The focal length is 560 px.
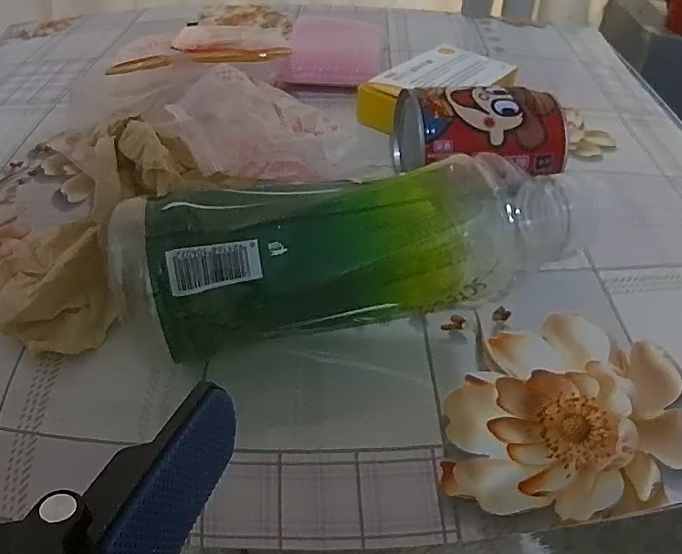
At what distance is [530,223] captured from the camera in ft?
0.740

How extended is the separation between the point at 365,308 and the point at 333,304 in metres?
0.013

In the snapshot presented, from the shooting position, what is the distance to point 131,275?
7.47 inches

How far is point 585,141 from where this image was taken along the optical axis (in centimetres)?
36.9

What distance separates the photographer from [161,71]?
0.322 meters

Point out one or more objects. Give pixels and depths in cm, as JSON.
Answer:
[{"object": "green bottle", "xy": [340, 256], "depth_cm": 20.6}, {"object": "red can", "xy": [486, 129], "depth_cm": 27.5}]

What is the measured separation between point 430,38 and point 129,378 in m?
0.419

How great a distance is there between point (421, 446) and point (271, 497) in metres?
0.059

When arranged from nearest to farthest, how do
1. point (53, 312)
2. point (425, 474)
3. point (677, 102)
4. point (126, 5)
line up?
point (425, 474), point (53, 312), point (677, 102), point (126, 5)

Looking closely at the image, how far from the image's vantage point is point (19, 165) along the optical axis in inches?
13.39

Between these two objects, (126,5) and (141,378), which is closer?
(141,378)

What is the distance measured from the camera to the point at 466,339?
0.241 m

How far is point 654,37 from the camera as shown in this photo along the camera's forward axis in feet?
2.678

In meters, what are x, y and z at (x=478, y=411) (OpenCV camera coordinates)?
(0.053, 0.054, 0.213)

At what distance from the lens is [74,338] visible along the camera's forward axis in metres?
0.229

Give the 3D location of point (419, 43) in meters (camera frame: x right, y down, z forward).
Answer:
(0.067, -0.217, 0.486)

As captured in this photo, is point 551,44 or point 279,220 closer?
point 279,220

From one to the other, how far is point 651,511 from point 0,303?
29.6 cm
